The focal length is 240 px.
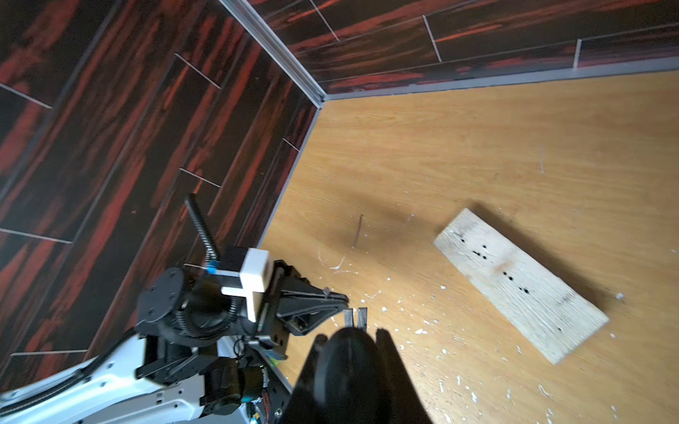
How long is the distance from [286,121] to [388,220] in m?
0.51

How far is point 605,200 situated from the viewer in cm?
32.7

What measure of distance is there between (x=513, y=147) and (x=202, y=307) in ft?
1.73

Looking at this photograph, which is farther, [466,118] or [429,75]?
[429,75]

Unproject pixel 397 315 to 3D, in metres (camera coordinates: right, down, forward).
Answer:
(0.100, 0.181, 0.438)

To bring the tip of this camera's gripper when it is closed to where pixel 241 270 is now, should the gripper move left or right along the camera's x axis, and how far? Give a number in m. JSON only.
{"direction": "left", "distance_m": 0.105}

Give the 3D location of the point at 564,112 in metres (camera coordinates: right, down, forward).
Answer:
(0.363, -0.150, 0.390)

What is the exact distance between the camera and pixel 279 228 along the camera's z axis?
73.0 centimetres

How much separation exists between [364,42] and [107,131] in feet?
1.99

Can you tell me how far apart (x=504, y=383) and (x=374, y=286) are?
0.24 meters

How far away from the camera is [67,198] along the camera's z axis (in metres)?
0.50

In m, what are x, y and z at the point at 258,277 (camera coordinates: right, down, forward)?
(-0.086, 0.064, 0.240)

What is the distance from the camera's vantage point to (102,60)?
1.608 feet

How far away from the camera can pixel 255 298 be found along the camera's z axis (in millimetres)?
260

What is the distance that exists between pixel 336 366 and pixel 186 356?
0.34 m

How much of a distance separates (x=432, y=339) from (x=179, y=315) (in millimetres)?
365

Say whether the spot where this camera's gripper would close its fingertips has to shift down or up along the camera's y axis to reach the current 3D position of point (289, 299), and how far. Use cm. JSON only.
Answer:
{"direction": "down", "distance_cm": 4.6}

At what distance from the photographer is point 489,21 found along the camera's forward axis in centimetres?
40.4

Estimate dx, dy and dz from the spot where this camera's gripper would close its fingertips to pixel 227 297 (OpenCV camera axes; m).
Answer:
(-0.140, 0.047, 0.190)

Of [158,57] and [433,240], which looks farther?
[158,57]

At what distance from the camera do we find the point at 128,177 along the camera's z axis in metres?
0.56

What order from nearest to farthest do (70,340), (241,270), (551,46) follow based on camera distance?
(241,270) < (551,46) < (70,340)

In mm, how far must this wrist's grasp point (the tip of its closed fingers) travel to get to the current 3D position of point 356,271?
433

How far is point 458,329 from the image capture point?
1.237 ft

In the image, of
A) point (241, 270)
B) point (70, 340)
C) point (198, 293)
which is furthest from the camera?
point (70, 340)

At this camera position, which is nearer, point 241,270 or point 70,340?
point 241,270

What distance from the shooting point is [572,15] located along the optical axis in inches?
13.81
